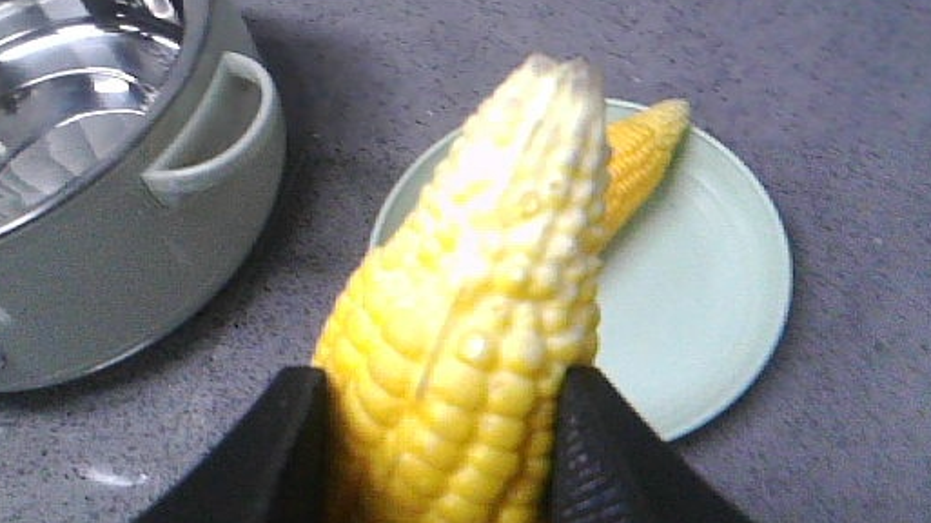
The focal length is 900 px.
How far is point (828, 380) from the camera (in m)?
0.412
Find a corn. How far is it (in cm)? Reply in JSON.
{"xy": [454, 333], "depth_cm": 11.6}
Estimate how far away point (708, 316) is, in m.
0.425
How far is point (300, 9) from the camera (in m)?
0.593
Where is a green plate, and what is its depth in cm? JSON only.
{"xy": [695, 275], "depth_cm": 43.7}
